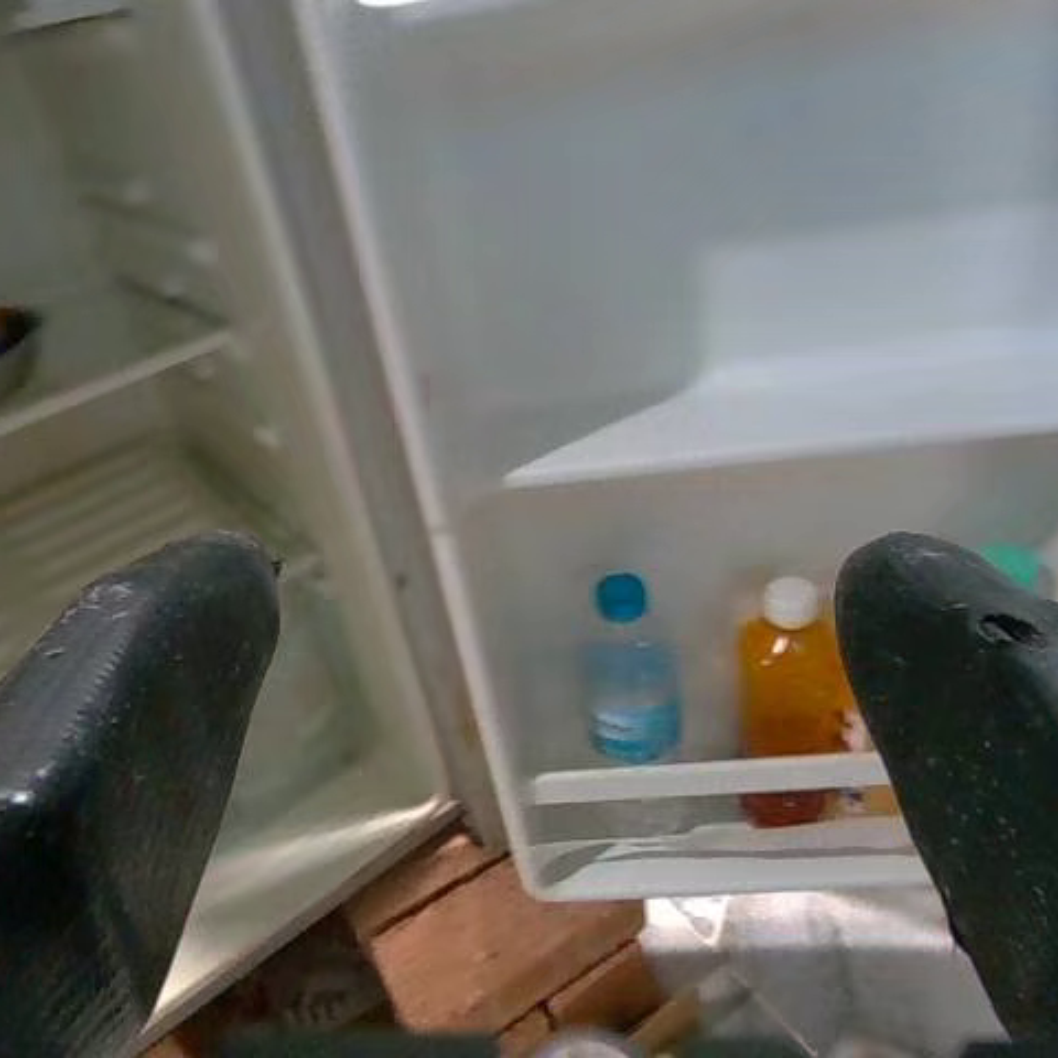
Q: The fridge at (488, 303) stays where it is. Does the bottle need to move up or down in the image to get there?
A: Up
Q: can you tell me if the white screw cap at (792, 596) is down or up from the fridge at (488, 303) in the picture?
A: Down
Q: Please say whether the bottle appears left or right of the white screw cap at (792, 596) in the photo.
A: Left
Q: left or right: which way does the fridge at (488, 303) go to reach the white screw cap at (792, 596)?
A: Right
Q: Does the bottle span less than 8 centimeters in width?
A: Yes
